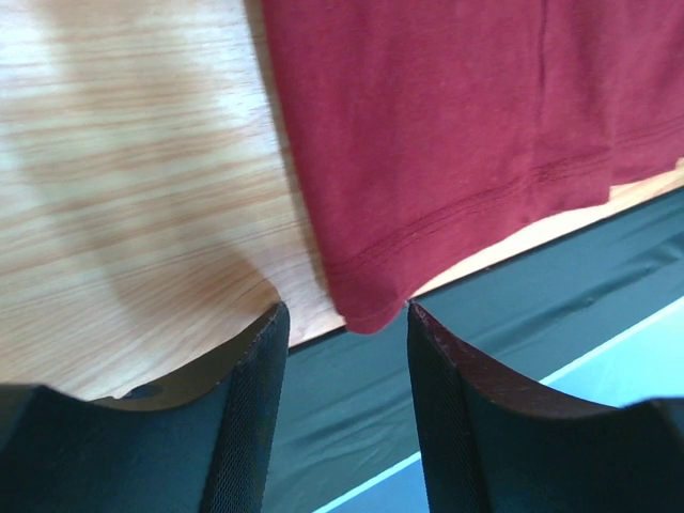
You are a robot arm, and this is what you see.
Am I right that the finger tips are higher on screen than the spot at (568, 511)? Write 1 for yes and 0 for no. 1.
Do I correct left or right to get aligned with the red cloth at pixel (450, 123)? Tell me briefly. Right for the red cloth at pixel (450, 123).
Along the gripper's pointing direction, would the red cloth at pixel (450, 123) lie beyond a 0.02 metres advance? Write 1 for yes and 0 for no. 1
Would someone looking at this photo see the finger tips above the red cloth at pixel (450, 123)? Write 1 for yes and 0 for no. 0.
